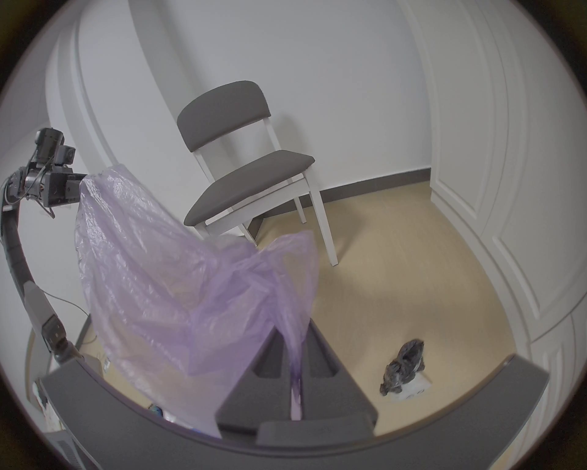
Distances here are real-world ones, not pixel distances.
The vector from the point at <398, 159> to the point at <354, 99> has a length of 16.4 inches.
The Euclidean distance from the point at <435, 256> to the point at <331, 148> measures 28.4 inches.
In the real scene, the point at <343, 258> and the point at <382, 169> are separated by 23.6 inches, point to point.
